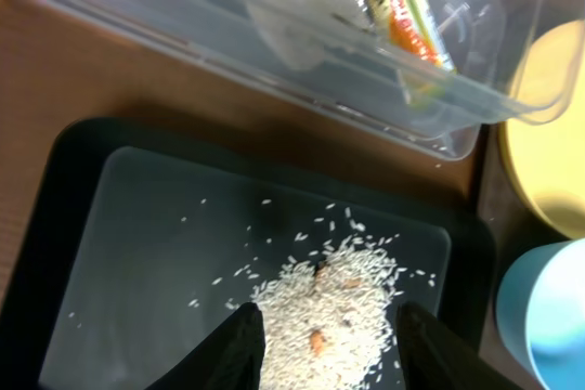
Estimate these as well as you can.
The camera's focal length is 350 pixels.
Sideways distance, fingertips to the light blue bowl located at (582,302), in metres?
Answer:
Looks like 0.211 metres right.
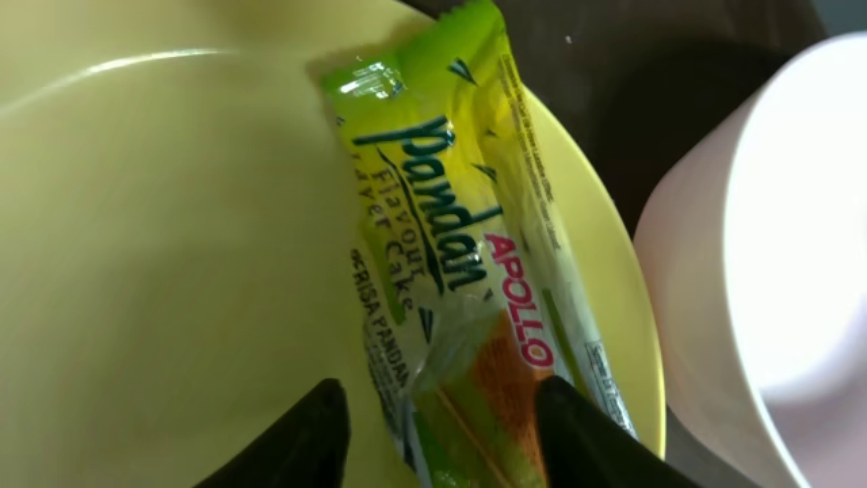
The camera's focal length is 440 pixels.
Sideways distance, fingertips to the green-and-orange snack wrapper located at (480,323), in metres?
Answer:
Looks like 0.011 metres right.
